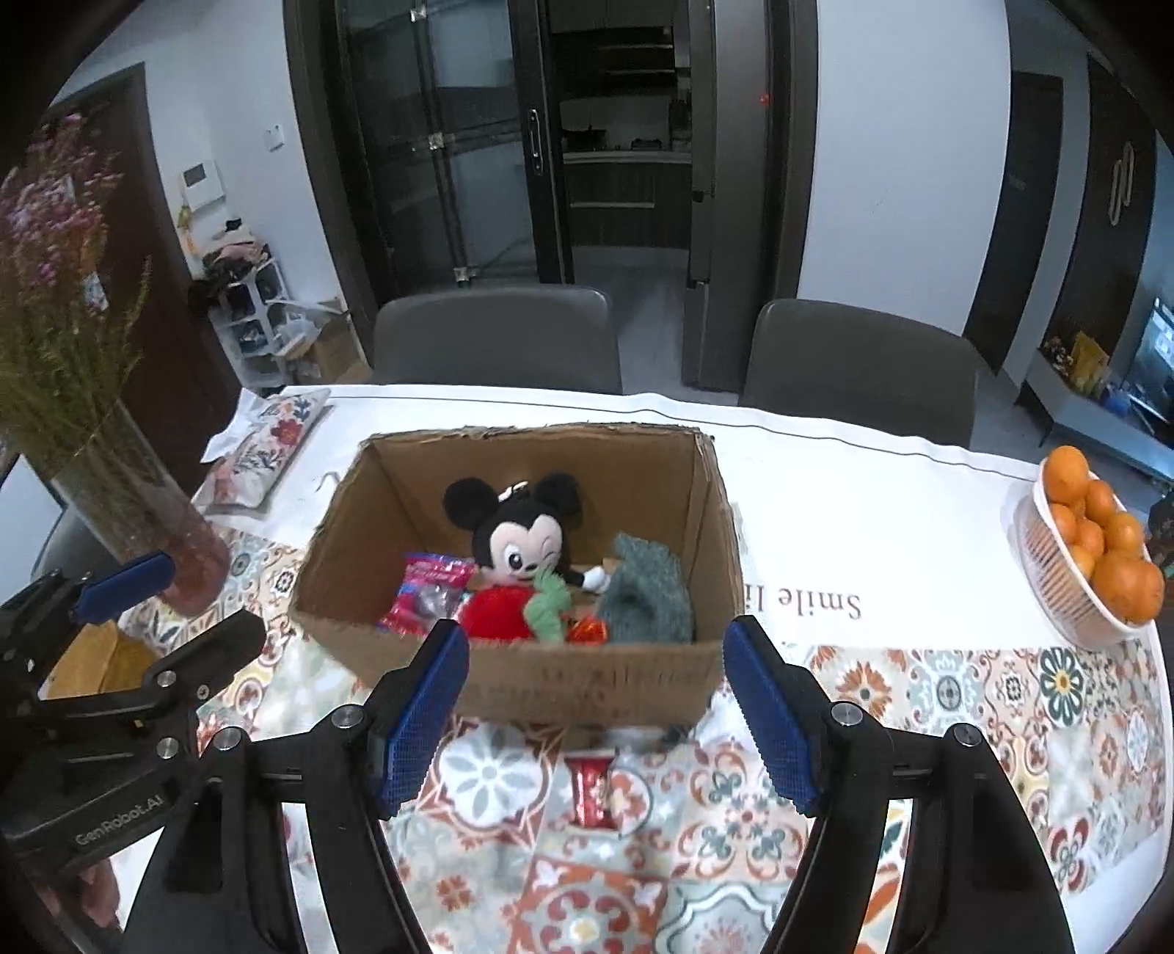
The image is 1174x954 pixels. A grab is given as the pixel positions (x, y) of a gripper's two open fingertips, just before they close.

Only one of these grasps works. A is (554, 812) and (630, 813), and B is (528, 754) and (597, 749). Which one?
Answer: A

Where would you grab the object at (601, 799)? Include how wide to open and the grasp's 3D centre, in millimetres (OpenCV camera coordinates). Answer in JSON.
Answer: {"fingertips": [[556, 798], [624, 795]], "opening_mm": 47, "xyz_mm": [-2, 199, 263]}

